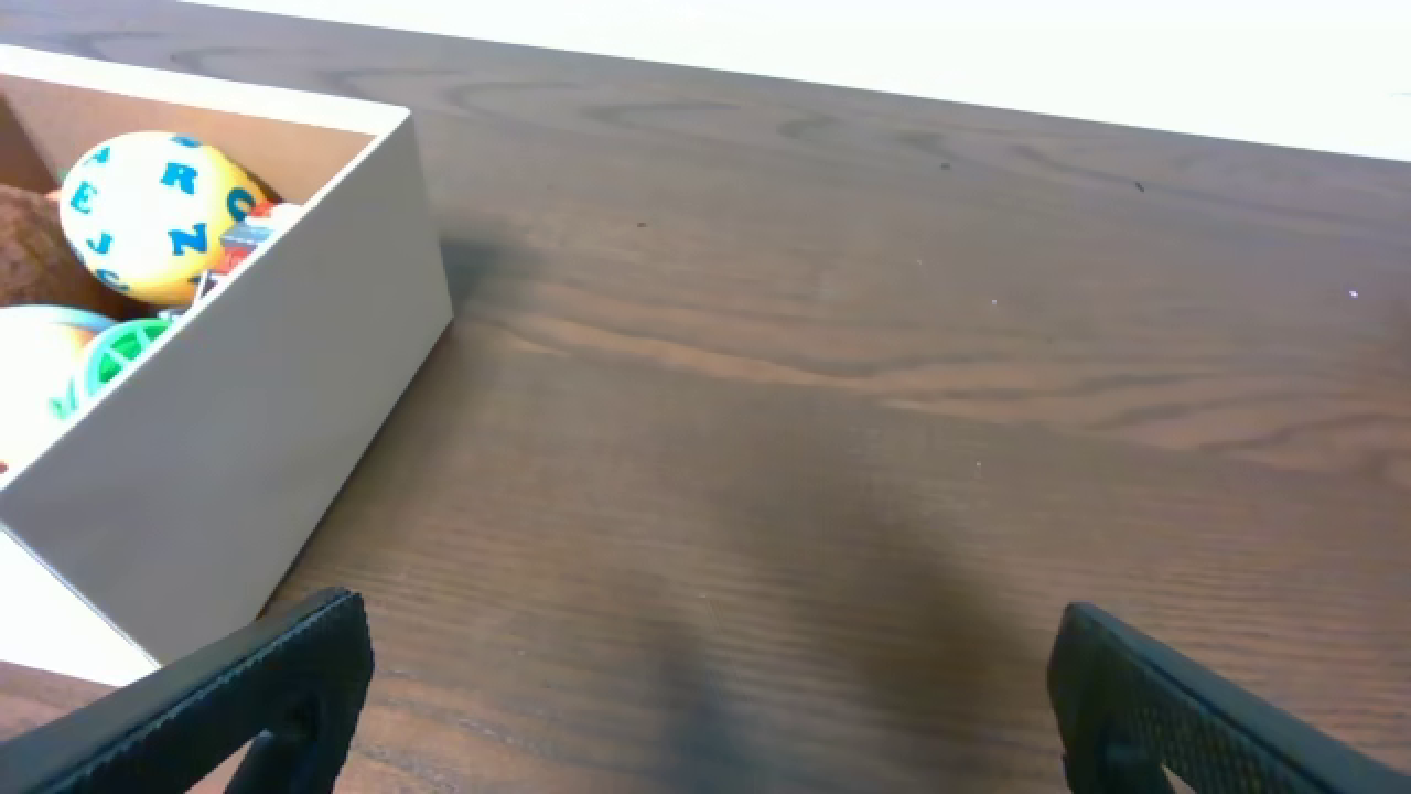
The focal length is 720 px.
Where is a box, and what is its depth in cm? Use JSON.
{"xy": [164, 508], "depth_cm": 18.4}
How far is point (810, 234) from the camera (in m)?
0.414
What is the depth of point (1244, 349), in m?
0.368
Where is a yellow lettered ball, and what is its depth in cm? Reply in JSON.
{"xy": [159, 195], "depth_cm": 25.4}
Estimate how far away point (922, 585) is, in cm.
25.9
